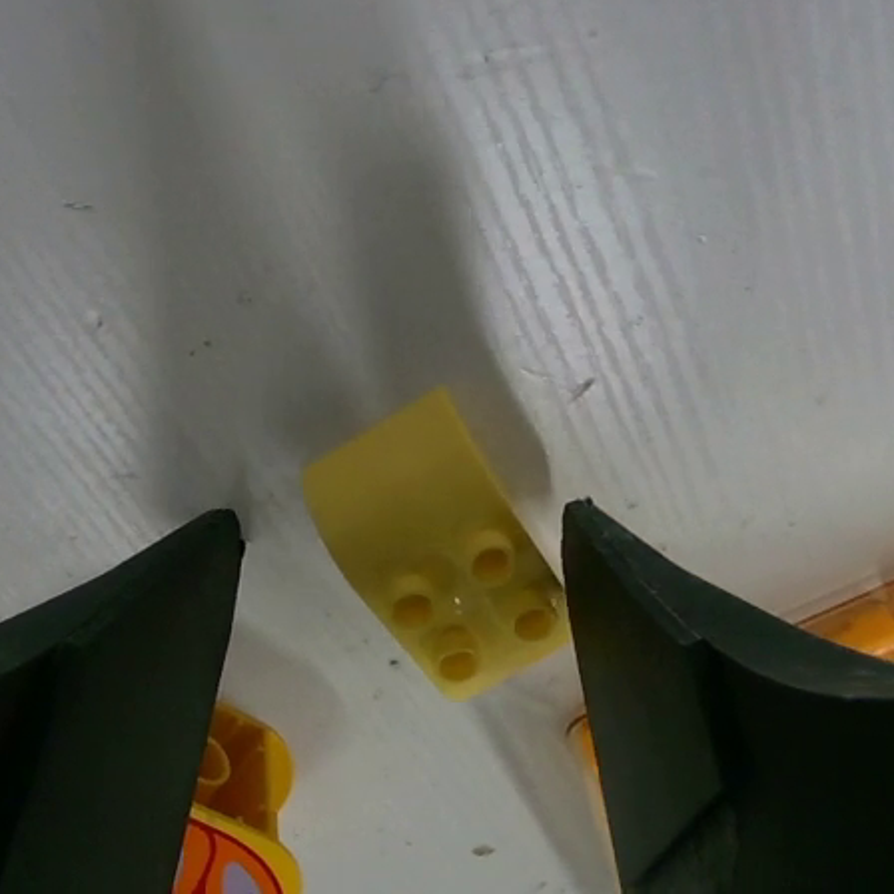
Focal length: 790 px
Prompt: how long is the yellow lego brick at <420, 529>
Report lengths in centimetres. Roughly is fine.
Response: 5 cm

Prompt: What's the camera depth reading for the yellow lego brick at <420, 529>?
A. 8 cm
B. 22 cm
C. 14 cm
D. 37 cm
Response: C

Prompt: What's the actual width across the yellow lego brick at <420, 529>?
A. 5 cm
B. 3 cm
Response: B

